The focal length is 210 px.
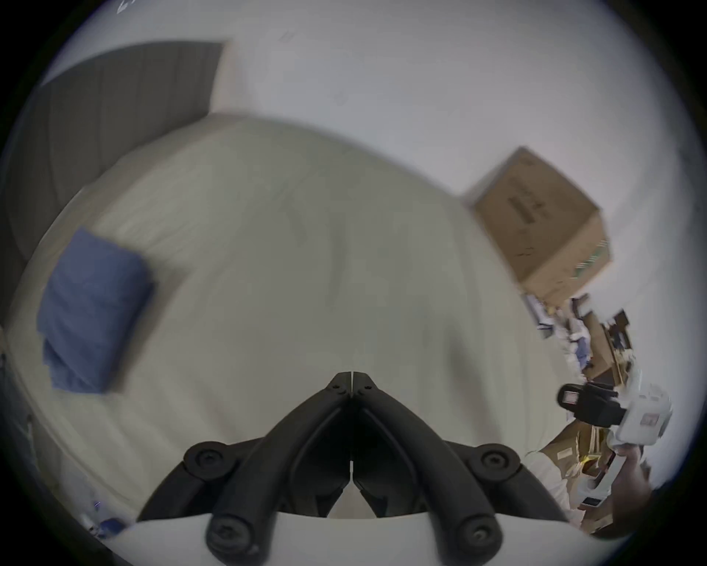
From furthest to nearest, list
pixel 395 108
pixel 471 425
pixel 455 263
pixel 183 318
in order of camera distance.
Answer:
1. pixel 395 108
2. pixel 455 263
3. pixel 471 425
4. pixel 183 318

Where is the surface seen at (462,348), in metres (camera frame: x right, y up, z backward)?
(0.199, -0.119, -0.340)

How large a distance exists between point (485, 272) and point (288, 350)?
61.6 centimetres

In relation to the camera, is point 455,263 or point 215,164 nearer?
point 215,164

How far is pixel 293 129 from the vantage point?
2.101 ft

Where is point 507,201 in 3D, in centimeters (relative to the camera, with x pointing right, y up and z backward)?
(77.8, 42.0, -82.1)

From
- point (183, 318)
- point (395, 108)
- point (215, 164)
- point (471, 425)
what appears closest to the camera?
point (183, 318)

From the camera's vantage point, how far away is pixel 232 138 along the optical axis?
0.45 metres

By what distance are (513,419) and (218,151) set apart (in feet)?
3.03

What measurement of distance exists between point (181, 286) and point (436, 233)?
59.8 centimetres

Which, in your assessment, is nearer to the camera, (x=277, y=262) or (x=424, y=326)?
(x=277, y=262)

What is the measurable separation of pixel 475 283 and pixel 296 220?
0.47 meters

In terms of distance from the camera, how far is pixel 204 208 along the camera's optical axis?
0.28m

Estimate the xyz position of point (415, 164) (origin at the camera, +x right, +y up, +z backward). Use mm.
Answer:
(305, 593, -908)

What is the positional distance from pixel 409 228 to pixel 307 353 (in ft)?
1.30

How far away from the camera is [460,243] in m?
0.60

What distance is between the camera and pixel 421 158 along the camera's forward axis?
2.878ft

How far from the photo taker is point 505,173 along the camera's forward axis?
2.770ft

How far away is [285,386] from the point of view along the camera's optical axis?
20.0 cm

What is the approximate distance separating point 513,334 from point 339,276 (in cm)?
51.3

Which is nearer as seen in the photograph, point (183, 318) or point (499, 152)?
point (183, 318)

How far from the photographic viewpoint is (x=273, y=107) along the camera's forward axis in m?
0.67

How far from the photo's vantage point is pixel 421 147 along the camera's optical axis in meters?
0.83
